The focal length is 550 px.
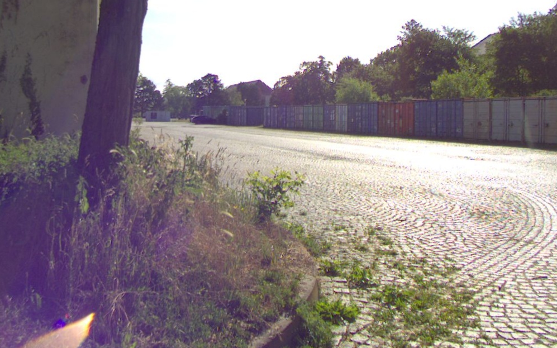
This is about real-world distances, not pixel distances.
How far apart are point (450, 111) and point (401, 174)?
2604 cm

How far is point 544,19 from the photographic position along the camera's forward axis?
190 feet

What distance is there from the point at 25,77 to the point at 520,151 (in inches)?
900

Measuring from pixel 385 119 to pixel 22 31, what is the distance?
39884 millimetres

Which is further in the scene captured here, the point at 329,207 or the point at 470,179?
the point at 470,179

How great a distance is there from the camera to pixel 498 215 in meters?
9.21

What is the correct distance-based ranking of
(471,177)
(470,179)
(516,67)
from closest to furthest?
(470,179), (471,177), (516,67)

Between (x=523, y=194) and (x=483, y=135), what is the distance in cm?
2566

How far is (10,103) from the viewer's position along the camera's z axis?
8.67 m

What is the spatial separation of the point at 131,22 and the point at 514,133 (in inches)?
1295

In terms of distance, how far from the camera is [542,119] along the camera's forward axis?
3239cm

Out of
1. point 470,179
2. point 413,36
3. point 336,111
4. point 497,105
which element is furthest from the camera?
point 413,36

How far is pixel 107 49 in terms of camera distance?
465 centimetres

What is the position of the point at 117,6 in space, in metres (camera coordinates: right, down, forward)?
(-1.41, -1.42, 4.64)

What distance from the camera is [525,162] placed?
813 inches

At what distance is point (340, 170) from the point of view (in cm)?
1503

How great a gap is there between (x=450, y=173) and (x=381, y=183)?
187 inches

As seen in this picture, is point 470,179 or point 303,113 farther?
point 303,113

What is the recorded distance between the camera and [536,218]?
358 inches

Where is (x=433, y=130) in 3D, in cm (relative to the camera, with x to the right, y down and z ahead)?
(1053, -301, 4080)

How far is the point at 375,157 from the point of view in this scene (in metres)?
21.3

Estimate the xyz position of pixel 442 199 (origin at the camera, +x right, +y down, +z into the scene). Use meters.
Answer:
(2.82, 0.40, 10.51)
